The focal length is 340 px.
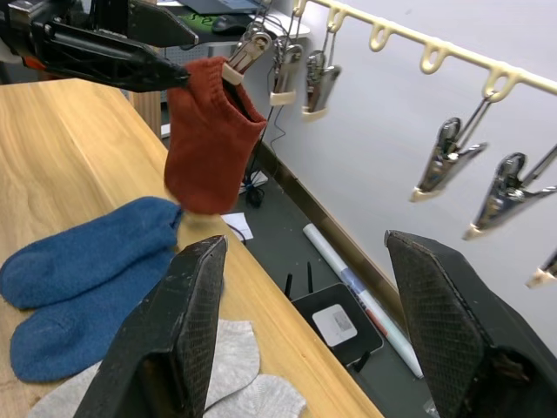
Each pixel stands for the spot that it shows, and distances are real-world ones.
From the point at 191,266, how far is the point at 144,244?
0.326 m

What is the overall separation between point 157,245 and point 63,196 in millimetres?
150

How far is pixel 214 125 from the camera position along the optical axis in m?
0.329

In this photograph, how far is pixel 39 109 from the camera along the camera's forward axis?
1.734ft

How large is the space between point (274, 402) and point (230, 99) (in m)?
0.280

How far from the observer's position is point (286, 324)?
0.364 m

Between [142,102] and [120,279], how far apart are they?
35.9cm

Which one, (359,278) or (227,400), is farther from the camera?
(359,278)

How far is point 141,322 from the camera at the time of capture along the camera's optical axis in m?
0.065

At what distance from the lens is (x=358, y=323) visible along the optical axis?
103.9 centimetres

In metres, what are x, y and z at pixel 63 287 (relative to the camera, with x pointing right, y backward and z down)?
(-0.209, -0.328, 0.079)

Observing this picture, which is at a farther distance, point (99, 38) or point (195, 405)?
point (99, 38)

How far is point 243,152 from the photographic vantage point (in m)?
0.356

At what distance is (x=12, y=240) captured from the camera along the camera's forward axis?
36.4cm

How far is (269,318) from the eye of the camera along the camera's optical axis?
364 mm

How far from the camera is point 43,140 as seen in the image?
0.482 meters

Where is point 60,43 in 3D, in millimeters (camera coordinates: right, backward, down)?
(-131, -202, -97)

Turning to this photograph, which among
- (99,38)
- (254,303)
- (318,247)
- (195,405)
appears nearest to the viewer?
(195,405)

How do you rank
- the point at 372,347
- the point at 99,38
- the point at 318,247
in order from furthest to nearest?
the point at 318,247
the point at 372,347
the point at 99,38

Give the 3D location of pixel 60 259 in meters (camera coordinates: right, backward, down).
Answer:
(-0.225, -0.347, 0.054)

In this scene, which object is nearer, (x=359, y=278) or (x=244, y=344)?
(x=244, y=344)

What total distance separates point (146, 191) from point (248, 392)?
0.283m

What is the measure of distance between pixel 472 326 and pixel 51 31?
25.2 centimetres
